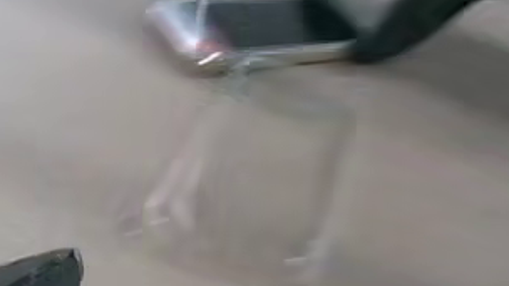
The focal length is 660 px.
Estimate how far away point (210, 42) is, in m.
0.29
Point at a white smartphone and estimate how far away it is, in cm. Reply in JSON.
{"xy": [213, 34], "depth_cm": 30.0}
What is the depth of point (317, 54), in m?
0.31
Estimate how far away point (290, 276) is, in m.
0.20
